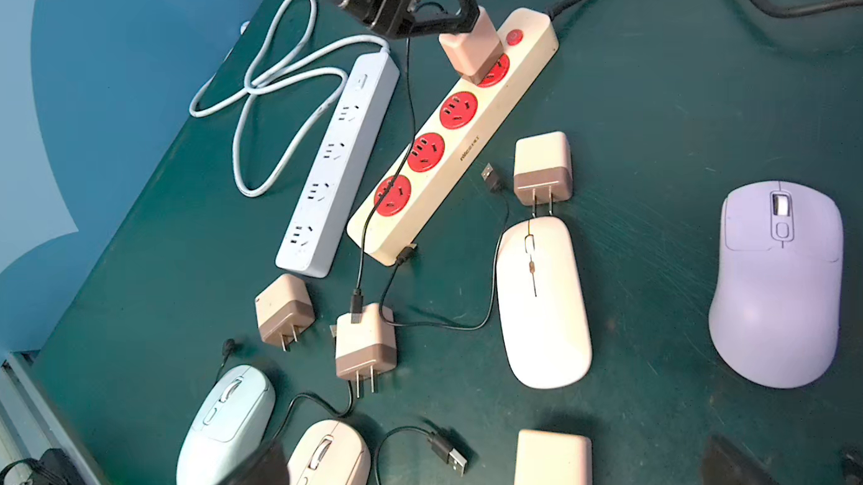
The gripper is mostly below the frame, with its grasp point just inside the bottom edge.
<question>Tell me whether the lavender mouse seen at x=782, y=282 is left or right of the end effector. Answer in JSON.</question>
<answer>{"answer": "right"}</answer>
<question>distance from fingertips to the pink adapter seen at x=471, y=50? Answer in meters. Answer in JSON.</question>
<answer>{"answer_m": 0.32}</answer>
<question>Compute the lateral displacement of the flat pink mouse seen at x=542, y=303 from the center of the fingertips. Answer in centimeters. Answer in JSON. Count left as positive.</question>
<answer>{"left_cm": -4}</answer>
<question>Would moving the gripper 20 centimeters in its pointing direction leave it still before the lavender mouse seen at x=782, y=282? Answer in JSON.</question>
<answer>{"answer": false}</answer>
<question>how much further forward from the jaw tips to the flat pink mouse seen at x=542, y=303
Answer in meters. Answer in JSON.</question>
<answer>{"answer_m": 0.17}</answer>
